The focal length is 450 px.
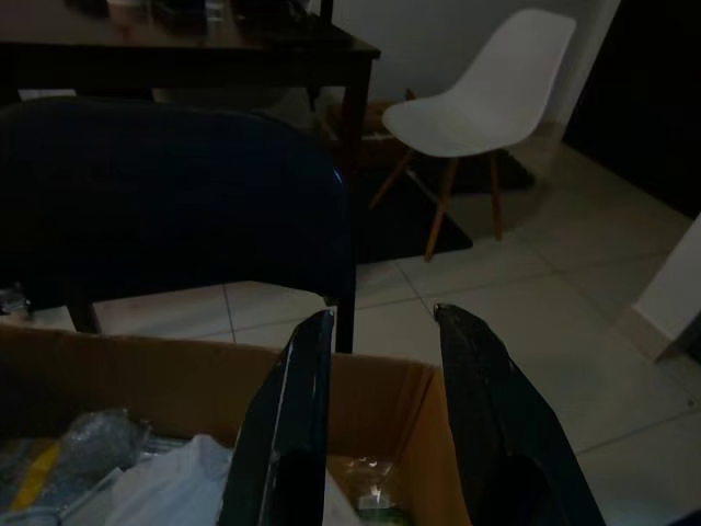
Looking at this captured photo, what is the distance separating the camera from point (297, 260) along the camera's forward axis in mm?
490

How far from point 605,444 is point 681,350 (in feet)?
1.366

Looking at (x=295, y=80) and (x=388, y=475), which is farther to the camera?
(x=295, y=80)

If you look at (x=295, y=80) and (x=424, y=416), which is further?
(x=295, y=80)

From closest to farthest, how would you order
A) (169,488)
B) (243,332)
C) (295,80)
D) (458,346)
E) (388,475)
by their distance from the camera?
1. (458,346)
2. (169,488)
3. (388,475)
4. (295,80)
5. (243,332)

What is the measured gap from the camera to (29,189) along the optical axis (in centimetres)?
43.7

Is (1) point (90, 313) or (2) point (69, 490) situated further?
(1) point (90, 313)

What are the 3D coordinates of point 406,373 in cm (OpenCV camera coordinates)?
(5.3, 10.7, 42.2)

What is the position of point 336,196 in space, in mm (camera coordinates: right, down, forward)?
(-15, -66, 477)

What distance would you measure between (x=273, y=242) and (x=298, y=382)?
0.413 meters

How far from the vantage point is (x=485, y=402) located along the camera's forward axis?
0.075 metres

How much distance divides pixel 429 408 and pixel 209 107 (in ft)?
1.212

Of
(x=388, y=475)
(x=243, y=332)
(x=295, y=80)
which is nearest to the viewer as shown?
(x=388, y=475)

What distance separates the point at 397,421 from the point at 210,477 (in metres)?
0.186

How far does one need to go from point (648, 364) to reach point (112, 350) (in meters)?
1.303

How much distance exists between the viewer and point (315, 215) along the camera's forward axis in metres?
0.478

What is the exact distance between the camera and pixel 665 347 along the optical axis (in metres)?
1.178

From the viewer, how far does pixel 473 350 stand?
0.086 meters

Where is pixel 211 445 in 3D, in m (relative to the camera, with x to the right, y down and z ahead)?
(-0.128, 0.172, 0.412)

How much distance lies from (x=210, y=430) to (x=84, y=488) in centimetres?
11.8

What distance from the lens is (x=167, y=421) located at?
460 millimetres

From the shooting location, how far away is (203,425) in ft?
1.523

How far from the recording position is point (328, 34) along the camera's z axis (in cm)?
91.1
